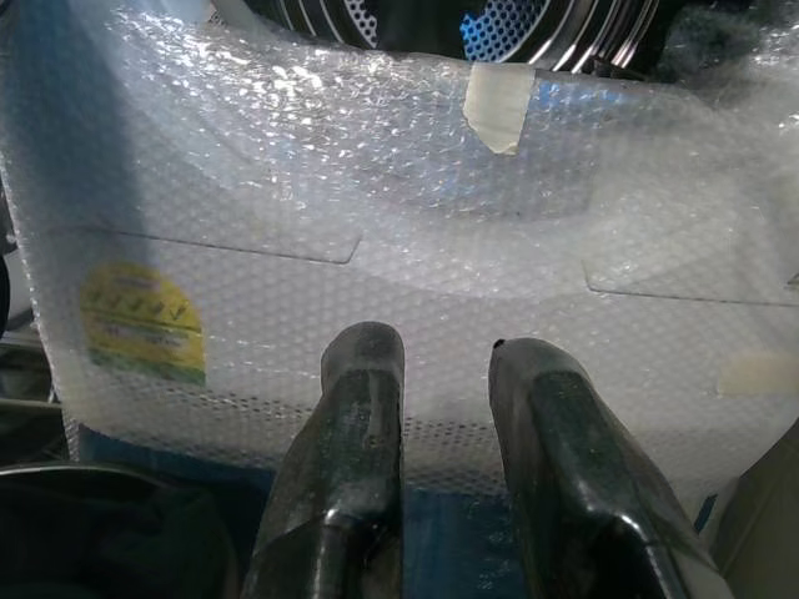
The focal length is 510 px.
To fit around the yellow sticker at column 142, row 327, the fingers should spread 78 millimeters.
